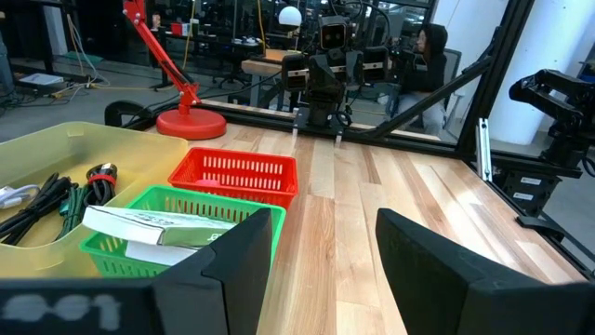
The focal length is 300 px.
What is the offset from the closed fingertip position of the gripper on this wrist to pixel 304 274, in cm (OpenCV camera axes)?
(-0.5, 9.0, 20.8)

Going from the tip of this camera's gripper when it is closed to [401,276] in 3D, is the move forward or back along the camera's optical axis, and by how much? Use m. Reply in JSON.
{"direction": "back", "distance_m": 0.023}

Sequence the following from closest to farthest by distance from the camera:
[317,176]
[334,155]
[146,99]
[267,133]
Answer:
[317,176] < [334,155] < [267,133] < [146,99]

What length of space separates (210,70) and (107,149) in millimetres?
3765

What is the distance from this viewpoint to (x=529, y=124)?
298.4 centimetres

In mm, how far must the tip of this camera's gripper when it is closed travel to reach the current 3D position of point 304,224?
294

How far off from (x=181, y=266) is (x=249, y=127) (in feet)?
2.234

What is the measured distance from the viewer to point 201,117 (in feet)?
2.171

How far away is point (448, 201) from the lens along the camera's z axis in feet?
1.686

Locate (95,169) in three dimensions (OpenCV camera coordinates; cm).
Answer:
(-28.2, -0.2, 41.1)

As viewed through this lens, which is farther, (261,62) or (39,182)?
(261,62)

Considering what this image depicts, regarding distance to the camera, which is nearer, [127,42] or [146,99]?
[146,99]

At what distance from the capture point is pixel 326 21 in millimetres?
519

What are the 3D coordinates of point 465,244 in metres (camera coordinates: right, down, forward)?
(0.225, 0.099, 0.408)

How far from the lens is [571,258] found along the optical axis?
1.341ft

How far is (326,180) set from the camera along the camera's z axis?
52.7cm

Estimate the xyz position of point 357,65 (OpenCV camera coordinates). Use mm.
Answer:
(102, -187, 533)

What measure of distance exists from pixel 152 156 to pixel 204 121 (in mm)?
220

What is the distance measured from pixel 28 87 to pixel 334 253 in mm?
3871

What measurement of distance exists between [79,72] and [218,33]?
177.3 centimetres

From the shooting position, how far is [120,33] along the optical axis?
3.866 metres

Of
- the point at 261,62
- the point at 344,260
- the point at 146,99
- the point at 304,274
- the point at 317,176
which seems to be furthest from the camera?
the point at 146,99

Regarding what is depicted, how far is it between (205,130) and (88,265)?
1.304 feet

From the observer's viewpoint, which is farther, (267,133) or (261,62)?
(261,62)

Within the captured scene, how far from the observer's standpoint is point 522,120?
298.4cm

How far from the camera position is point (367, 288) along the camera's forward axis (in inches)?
12.29

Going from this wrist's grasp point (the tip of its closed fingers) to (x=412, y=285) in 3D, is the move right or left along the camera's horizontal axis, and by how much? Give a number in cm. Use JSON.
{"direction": "right", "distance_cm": 2.0}
